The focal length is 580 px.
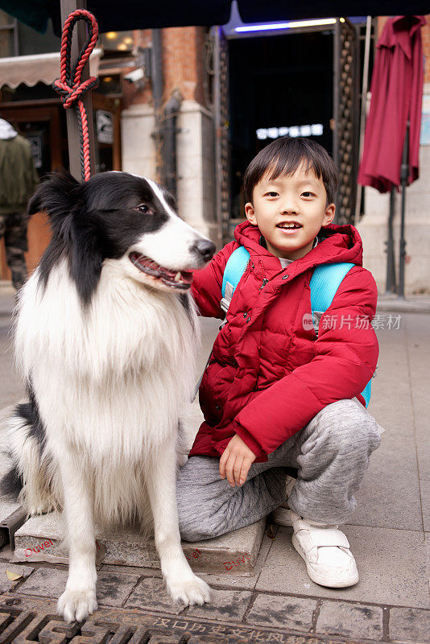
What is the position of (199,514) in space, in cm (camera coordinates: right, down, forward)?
(-6, 68, 206)

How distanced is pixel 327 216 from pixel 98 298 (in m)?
0.93

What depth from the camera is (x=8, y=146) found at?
247 inches

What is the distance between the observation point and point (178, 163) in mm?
7730

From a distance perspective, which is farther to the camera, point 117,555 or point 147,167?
point 147,167

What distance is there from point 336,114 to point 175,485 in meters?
5.85

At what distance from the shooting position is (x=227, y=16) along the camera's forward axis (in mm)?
3766

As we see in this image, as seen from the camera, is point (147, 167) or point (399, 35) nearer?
point (399, 35)

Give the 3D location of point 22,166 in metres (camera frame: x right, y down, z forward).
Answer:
(-2.09, -1.69, 6.30)

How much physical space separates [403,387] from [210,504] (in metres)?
2.24

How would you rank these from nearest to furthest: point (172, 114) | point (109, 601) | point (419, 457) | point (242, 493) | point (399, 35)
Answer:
point (109, 601)
point (242, 493)
point (419, 457)
point (399, 35)
point (172, 114)

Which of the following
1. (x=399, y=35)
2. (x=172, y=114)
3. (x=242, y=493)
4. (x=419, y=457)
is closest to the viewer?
(x=242, y=493)

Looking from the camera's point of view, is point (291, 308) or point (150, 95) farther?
point (150, 95)

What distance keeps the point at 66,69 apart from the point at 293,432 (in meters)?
1.67

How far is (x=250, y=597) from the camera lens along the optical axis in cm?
185

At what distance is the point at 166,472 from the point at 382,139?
17.7 ft

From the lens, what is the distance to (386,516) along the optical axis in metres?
2.32

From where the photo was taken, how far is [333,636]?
1656 millimetres

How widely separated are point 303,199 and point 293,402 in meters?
0.70

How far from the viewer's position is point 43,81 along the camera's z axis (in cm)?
689

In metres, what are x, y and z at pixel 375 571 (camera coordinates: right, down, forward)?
(0.54, 0.85, 1.97)

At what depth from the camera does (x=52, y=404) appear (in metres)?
1.81

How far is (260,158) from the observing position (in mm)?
2090
